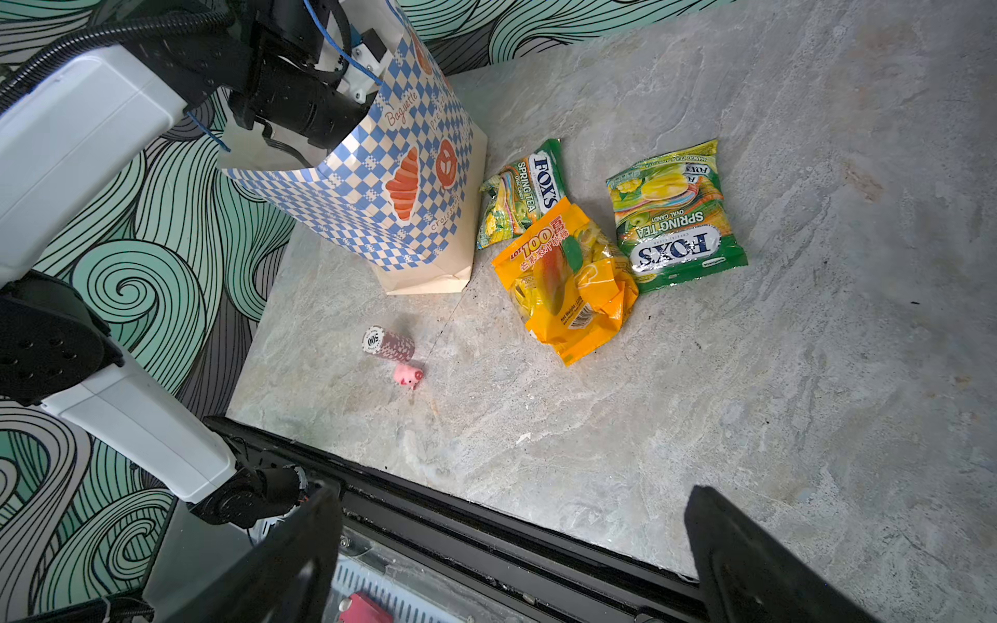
**If the cream blue-checkered paper bag at (389, 198) marks the destination, how far should the orange-yellow plastic bag at (562, 269) travel left/right, up/down and forward/back as the camera sees it?**
left by 19.0 centimetres, up by 6.8 centimetres, back by 3.8 centimetres

**If the small pink pig were picked up and set down at the orange-yellow plastic bag at (562, 269), which way would it have moved across the image: left or right?**
right

**Would the gripper's fingertips be short of the small pink pig after a 21 centimetres push forward? Reply YES or NO.**
YES

**To get the small pink pig to the cream blue-checkered paper bag at (389, 198), which way does it have to go in the frame: down or up?**
up

